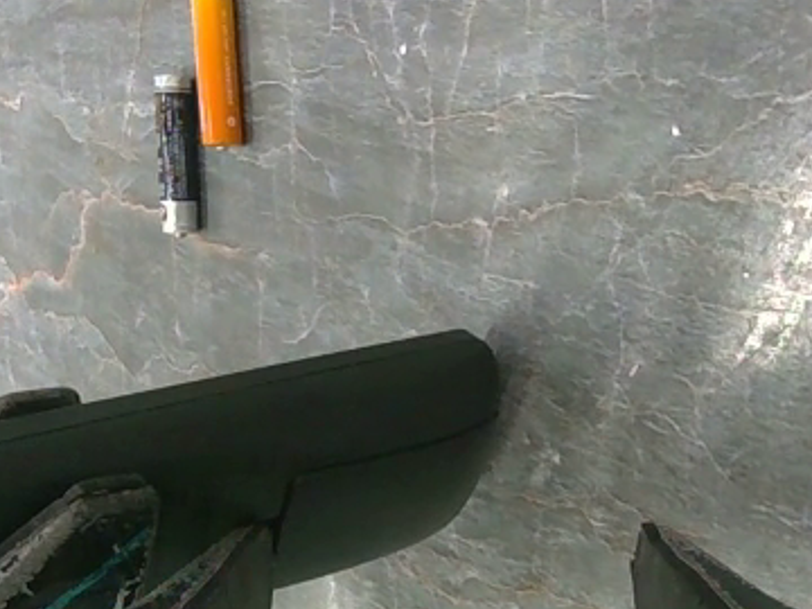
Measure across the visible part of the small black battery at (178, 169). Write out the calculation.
Actual size ≈ 4.2 cm
Edges: (174, 74), (182, 234)
Size in the image = √((182 − 174)² + (234 − 74)²) = 160 px
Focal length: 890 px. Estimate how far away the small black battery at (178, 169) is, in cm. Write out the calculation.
Depth = focal length × actual size ÷ size in the image = 890 × 4.2 ÷ 160 = 23.4 cm
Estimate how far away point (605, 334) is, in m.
0.177
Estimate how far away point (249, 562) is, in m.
0.131
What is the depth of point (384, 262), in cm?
21.0
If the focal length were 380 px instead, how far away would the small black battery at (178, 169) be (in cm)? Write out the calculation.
Depth = focal length × actual size ÷ size in the image = 380 × 4.2 ÷ 160 = 10.0 cm
